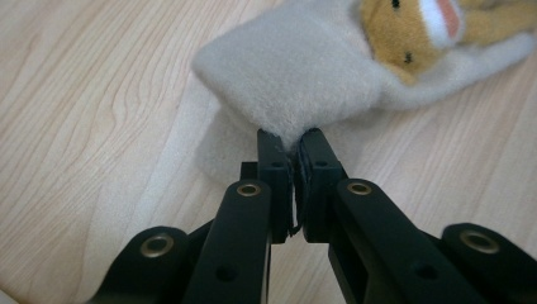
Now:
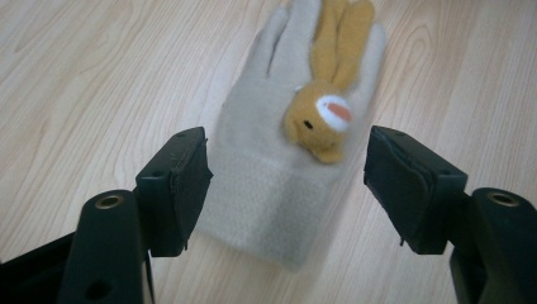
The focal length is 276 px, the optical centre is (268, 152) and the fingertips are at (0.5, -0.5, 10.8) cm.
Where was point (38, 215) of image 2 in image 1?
[14, 146]
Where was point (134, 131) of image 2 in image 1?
[143, 59]
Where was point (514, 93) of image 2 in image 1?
out of view
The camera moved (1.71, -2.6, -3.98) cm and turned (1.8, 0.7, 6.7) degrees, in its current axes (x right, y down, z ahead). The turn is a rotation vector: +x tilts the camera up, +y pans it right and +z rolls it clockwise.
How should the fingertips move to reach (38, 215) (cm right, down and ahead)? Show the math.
In image 1: (14, 146)
Lens distortion: small
With the camera's turn undone = (14, 146) rotated by (-1.8, -0.7, -6.7) degrees = (9, 185)
Shift in y = 185 − 215 = -30 px
Pixels from centre = 185 − 152 = 33 px
Depth = (focal length × move down − pixels from centre × move ahead) / shift = (276 × (-2.6) − 33 × (-3.98)) / (-30) = (-717.6 − (-131.34)) / (-30) = -586.26 / (-30) = 19.5 cm
Right of the camera ≈ -16.4 cm
Down from the camera ≈ 4.6 cm
From the fingertips = (right, down, depth) − fingertips = (-16.4, 4.6, 19.5) − (0.5, -0.5, 10.8) = (-16.9, 5.1, 8.7) cm
Between the fingers? no
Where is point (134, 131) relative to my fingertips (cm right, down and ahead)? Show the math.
In image 1: (143, 59)
Lens distortion: small
With the camera's turn undone = (143, 59) rotated by (-1.8, -0.7, -6.7) degrees = (131, 83)
Shift in y = 83 − 131 = -48 px
Pixels from centre = 83 − 152 = -69 px
Depth = (focal length × move down − pixels from centre × move ahead) / shift = (276 × (-2.6) − (-69) × (-3.98)) / (-48) = (-717.6 − 274.62) / (-48) = -992.22 / (-48) = 20.7 cm
Right of the camera = (x − centre x) × depth / focal length = (134 − 268) × 20.7 / 276 = -10.0 cm
Down from the camera = (y − centre y) × depth / focal length = (131 − 152) × 20.7 / 276 = -1.6 cm
From the fingertips = (right, down, depth) − fingertips = (-10.0, -1.6, 20.7) − (0.5, -0.5, 10.8) = (-10.5, -1.1, 9.9) cm
Between the fingers? no
